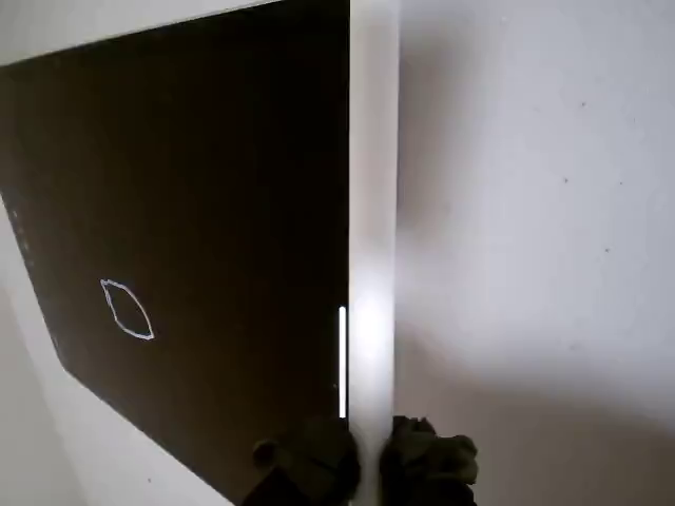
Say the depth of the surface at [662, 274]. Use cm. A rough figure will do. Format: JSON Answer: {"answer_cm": 6}
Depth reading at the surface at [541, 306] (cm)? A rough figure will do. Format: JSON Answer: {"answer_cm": 7}
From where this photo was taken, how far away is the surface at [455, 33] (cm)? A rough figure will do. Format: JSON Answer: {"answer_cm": 6}
